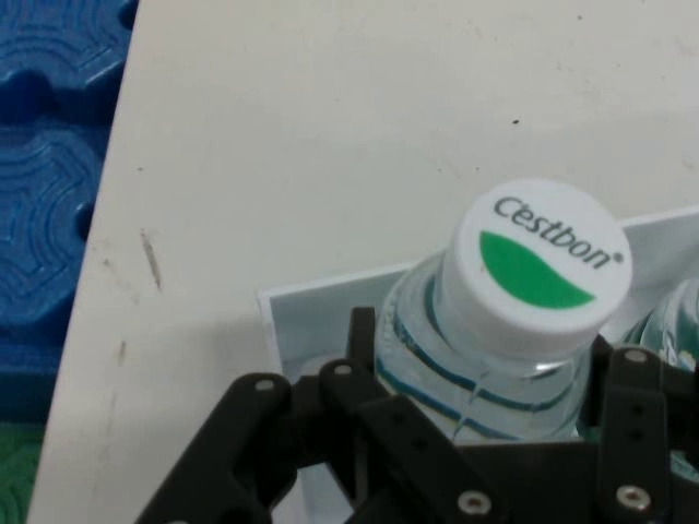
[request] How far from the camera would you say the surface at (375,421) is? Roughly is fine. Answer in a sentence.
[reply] That's 11 centimetres.
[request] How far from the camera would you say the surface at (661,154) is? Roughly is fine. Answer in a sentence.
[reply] That's 36 centimetres.
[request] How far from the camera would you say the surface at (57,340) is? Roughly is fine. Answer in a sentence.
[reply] That's 37 centimetres.
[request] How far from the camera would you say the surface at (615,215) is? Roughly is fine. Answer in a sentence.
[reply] That's 34 centimetres.
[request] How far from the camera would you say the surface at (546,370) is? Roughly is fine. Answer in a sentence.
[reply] That's 14 centimetres.
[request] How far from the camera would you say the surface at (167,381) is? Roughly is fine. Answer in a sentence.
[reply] That's 30 centimetres.
